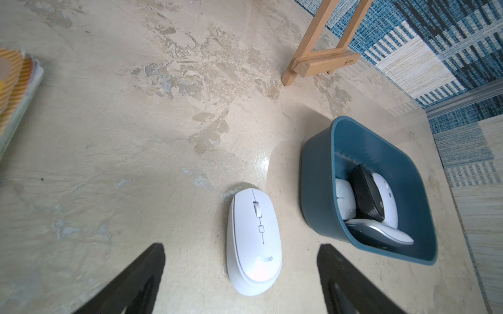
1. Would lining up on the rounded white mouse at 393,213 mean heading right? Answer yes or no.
Yes.
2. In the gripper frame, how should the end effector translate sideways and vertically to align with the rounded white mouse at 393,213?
Right 26.4 centimeters; down 14.0 centimeters.
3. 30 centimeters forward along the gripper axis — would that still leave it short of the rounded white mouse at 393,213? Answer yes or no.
No.
